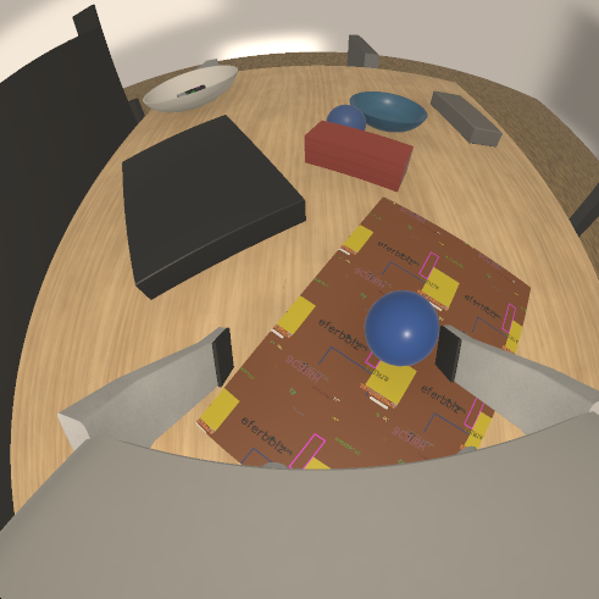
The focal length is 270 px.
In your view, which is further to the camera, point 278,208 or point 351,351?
point 278,208

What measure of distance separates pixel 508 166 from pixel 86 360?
0.53 m

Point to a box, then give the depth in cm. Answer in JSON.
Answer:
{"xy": [201, 203], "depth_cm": 20.5}

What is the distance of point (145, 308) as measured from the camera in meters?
0.20

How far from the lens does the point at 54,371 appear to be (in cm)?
17.2

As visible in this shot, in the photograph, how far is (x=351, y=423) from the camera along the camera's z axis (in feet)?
0.44

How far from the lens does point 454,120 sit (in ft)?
0.96

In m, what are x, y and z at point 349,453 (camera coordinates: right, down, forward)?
(0.025, 0.081, 0.126)

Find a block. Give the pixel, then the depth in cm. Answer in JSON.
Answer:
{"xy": [358, 154], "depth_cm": 22.1}

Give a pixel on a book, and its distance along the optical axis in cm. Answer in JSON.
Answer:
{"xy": [333, 371], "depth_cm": 14.7}

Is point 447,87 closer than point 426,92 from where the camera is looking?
No

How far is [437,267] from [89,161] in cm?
65.5

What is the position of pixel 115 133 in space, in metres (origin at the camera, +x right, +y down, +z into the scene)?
(-0.453, -0.393, 0.467)

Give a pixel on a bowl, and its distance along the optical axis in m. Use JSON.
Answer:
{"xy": [389, 110], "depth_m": 0.305}

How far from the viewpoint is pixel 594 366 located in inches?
5.60

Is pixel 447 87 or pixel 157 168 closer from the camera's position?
pixel 157 168

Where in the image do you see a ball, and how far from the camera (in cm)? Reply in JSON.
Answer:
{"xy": [401, 328], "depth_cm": 11.6}

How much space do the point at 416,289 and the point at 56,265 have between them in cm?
36.4

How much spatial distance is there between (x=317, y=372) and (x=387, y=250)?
9.6 centimetres

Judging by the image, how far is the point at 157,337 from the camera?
7.24 inches

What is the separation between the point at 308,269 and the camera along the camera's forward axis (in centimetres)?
20.2

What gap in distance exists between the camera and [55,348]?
0.18 meters
